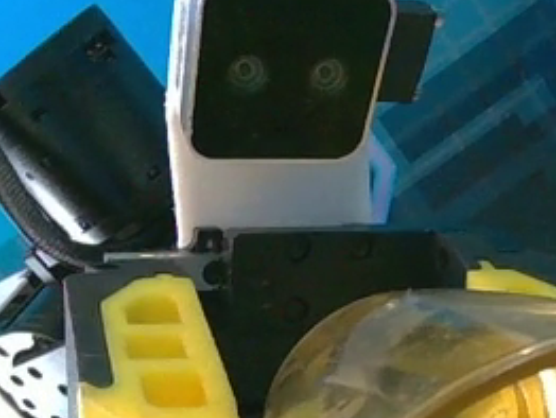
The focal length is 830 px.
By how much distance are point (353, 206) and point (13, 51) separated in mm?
564

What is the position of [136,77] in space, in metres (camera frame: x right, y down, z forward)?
(-0.045, -0.041, 0.267)

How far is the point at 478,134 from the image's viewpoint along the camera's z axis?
0.74 meters

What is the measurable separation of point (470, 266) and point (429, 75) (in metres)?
0.56

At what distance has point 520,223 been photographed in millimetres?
772

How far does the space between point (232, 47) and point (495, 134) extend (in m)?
0.60

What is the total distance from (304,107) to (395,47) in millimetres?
24

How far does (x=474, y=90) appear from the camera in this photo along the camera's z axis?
73.2 centimetres

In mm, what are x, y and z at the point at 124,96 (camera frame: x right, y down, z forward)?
(-48, -34, 260)

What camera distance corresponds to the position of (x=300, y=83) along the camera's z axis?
0.620ft

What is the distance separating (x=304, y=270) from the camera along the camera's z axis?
0.20m

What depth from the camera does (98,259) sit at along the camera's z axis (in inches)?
10.48

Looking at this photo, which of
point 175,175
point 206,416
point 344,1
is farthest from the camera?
point 175,175

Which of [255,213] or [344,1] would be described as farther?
[255,213]

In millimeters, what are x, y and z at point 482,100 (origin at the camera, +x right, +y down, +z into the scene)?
(178, -93, 735)

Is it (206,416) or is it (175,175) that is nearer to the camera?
(206,416)

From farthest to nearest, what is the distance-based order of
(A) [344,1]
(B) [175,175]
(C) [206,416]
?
(B) [175,175]
(A) [344,1]
(C) [206,416]

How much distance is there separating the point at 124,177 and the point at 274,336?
0.09 meters

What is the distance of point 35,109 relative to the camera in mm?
251

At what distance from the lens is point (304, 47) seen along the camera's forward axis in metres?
0.18

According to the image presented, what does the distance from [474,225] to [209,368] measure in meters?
0.66

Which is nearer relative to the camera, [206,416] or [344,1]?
[206,416]

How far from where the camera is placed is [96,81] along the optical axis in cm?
25.6
